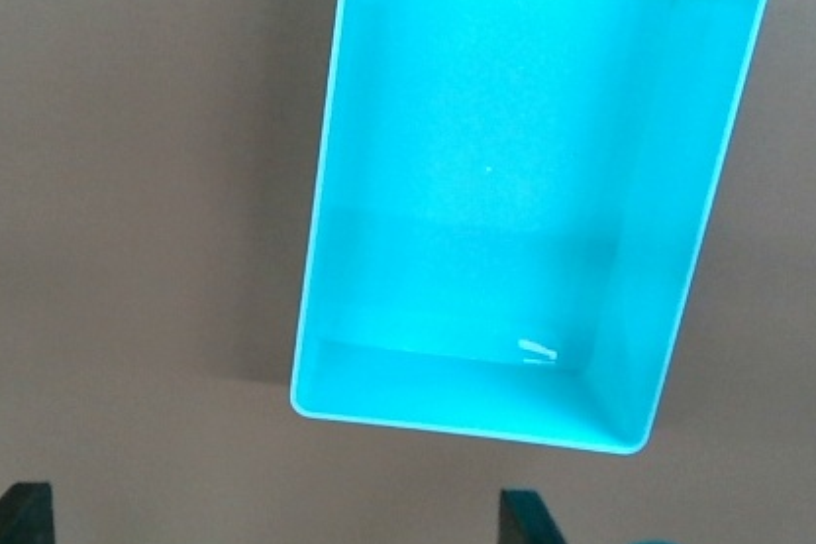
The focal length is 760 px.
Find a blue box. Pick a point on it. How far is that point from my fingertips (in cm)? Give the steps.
Where the fingertips would meet: pixel (282, 503), depth: about 16.4 cm
Blue box: pixel (534, 81), depth: about 54.2 cm
Forward = object depth - fingertip depth = 54.2 - 16.4 = 37.8 cm
Right of the fingertips: about 15.5 cm
Down from the fingertips: about -16.4 cm
Total distance = sqrt(forward^2 + right^2 + down^2) = sqrt(37.8^2 + 15.5^2 + (-16.4)^2) = 44.0 cm
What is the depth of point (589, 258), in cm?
57.6
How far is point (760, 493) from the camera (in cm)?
62.9
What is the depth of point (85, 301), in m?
0.595
